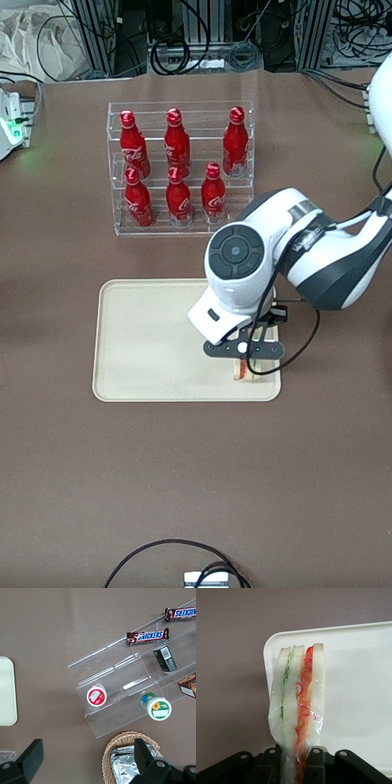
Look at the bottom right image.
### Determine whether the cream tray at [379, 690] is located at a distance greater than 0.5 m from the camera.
no

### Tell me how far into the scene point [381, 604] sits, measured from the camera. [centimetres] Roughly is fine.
It's 22 cm away.

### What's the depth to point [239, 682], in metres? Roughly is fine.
It's about 0.29 m away.

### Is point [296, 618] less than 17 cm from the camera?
no

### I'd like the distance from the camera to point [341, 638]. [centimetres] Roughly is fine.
24 cm, roughly.

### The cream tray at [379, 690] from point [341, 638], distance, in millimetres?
My estimate is 106 mm.

